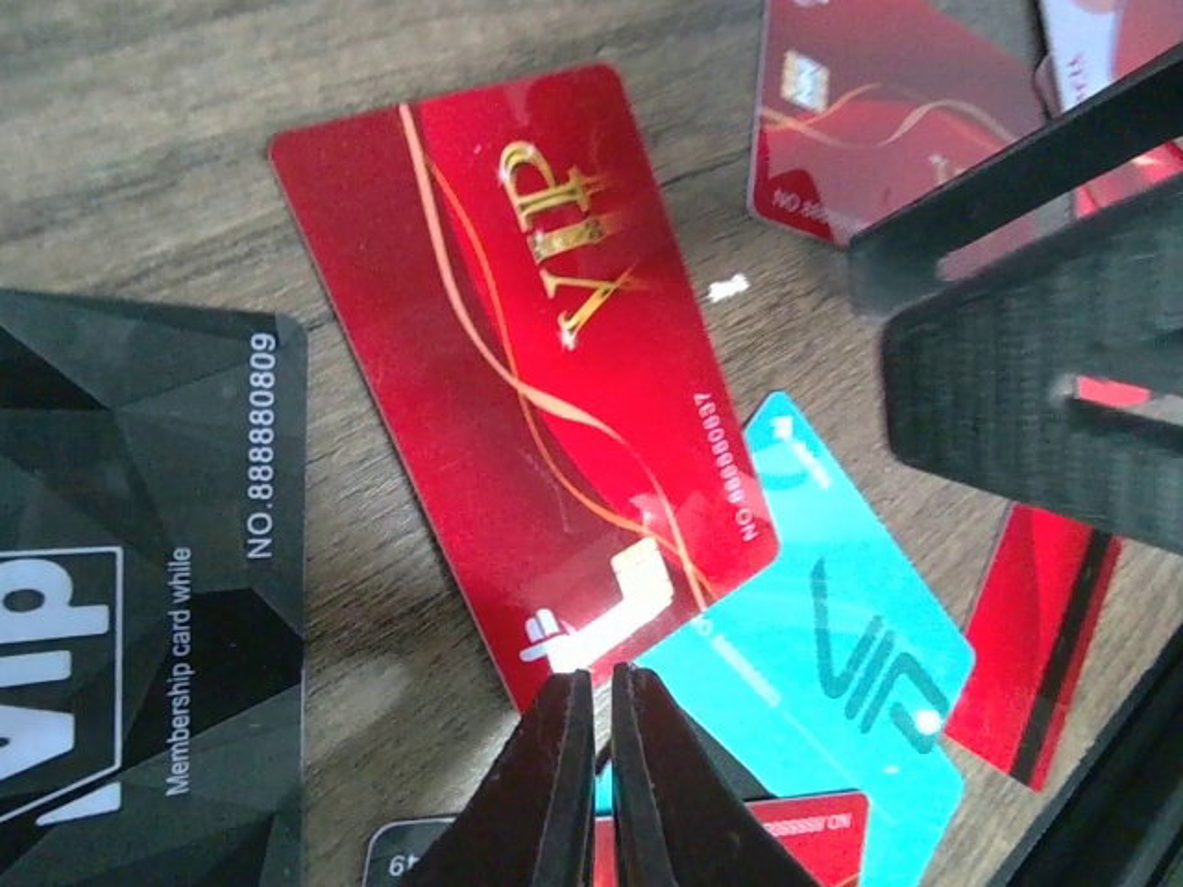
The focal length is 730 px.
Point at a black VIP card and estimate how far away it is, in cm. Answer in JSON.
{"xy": [154, 416], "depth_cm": 8.1}
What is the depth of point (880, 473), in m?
0.145
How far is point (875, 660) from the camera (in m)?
0.145
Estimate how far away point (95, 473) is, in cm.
7.9
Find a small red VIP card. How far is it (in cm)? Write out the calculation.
Pixel: (487, 230)
Endpoints: (438, 99), (639, 651)
Span in pixels = √((639 − 438)² + (651 − 99)²) = 587 px
Physical span ≈ 8.5 cm
Distance = focal length × physical span / span in pixels = 730 × 8.5 / 587 = 10.6 cm
